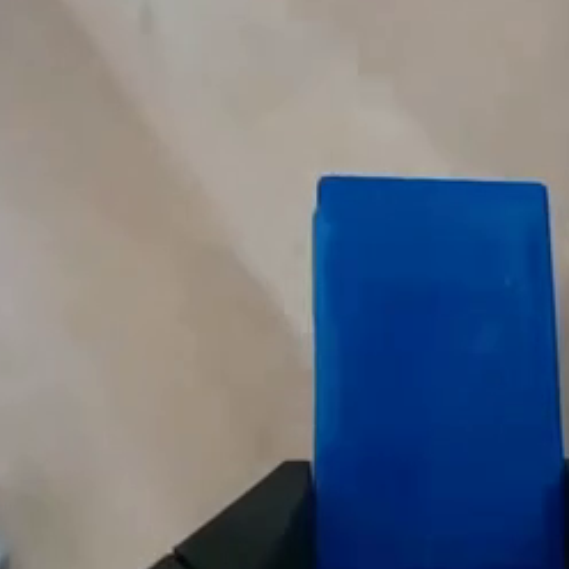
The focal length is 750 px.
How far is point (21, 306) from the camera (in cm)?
20.2
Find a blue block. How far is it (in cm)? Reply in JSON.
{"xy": [437, 460], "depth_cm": 10.1}
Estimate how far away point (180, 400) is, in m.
0.171
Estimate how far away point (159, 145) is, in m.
0.194
